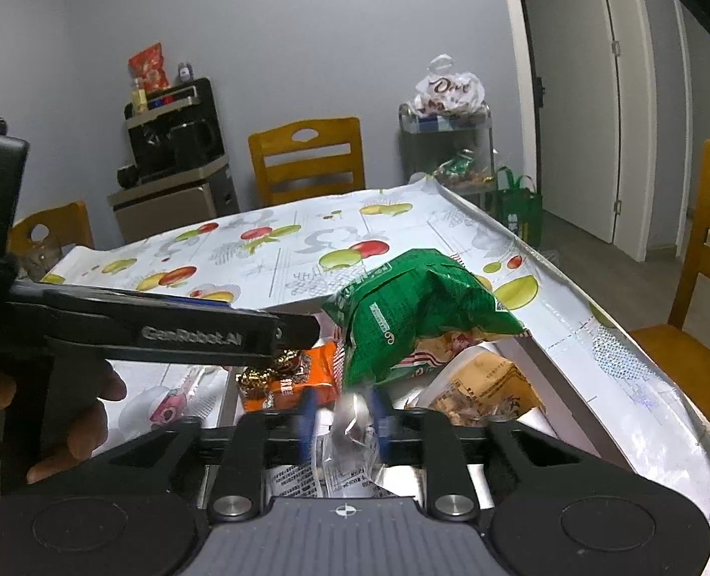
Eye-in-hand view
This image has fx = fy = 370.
Which one is closer up, the pink wrapped sweet near (171, 405) or the coffee machine near (176, 131)? Tell me briefly.
=> the pink wrapped sweet
Along the optical axis, what's the offset from the tan biscuit bag near (483, 388) to the surface at (99, 123)? (in centimeters) Tell me briefly.
=> 113.3cm more distance.
distance camera the surface at (416, 140)
(in centimeters) Tell me briefly.
=> Looks like 136.4cm.
